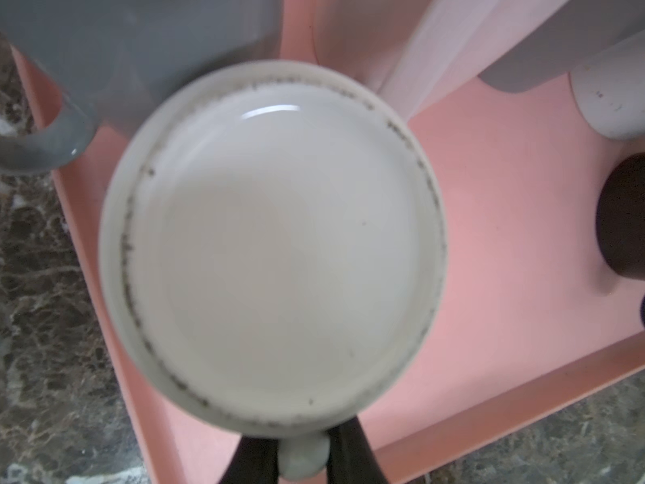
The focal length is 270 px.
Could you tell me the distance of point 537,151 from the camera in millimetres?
174

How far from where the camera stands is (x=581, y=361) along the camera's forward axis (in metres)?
0.20

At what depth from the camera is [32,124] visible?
0.11m

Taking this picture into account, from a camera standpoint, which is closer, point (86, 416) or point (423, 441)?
point (86, 416)

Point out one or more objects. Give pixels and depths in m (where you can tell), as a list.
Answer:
- pink tray (502,209): 0.171 m
- white mug (273,252)

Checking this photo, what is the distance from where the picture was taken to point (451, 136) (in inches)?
6.23

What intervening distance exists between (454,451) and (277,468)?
141mm

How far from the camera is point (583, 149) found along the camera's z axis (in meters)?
0.18

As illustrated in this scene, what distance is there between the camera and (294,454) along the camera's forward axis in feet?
0.22

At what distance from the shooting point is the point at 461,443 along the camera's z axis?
164 mm

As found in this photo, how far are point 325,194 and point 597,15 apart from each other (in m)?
0.14

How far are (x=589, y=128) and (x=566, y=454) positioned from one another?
8.21 inches

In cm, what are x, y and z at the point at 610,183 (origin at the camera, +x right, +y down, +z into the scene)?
(18.4, -3.6, 18.7)

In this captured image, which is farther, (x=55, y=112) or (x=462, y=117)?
(x=462, y=117)

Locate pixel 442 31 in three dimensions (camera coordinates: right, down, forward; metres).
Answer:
(0.031, -0.052, 0.073)

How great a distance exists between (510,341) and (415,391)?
0.227ft

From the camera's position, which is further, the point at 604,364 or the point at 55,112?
the point at 604,364

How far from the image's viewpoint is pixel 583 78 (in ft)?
0.56
